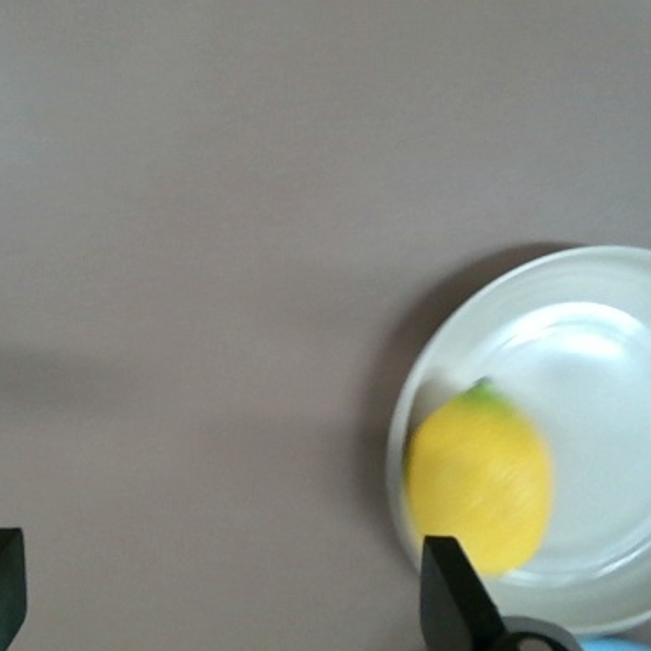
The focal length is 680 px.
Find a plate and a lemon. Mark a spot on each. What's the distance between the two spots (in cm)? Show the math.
Plate: at (644, 409), depth ≈ 35.7 cm
Lemon: at (479, 476), depth ≈ 30.7 cm
Offset across the image ≈ 10.7 cm
Depth offset = 35.7 - 30.7 = 5.0 cm
Distance = √(offset across the image² + depth offset²) = √(10.7² + 5.0²) = 11.8 cm
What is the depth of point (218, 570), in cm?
35.7
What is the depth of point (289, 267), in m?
0.340
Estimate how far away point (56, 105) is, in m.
0.318
